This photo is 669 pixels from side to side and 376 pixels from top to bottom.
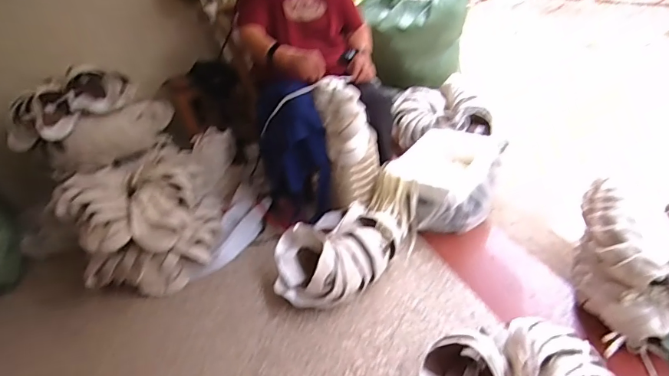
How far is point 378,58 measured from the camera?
2.075 meters

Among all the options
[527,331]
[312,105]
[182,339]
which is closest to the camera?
[527,331]

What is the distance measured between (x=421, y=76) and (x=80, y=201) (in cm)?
157.4

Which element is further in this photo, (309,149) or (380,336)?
(309,149)

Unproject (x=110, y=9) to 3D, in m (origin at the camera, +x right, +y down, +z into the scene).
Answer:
(-1.032, -0.828, 2.025)

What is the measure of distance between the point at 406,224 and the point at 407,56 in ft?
3.452

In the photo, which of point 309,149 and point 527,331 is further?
point 309,149

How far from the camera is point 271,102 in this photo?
1.603 metres

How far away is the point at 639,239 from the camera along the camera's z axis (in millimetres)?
886

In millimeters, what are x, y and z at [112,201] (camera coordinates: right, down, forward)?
(-651, 39, 1306)

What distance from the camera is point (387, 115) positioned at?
143.8 centimetres

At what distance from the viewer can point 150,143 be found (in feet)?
5.479

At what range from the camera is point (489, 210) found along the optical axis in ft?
4.482

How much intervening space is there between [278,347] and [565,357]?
65.0cm

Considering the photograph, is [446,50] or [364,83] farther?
[446,50]

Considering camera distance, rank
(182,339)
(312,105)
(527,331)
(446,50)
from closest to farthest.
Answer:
(527,331), (182,339), (312,105), (446,50)

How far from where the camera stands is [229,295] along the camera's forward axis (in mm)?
1298

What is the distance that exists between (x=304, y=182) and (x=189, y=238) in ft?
1.282

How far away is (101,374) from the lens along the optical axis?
1.131m

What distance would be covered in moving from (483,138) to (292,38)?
29.60 inches

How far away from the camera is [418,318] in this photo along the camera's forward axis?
109.1 cm

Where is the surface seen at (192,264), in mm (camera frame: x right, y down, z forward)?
(-431, 233, 1357)

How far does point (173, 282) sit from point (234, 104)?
711mm
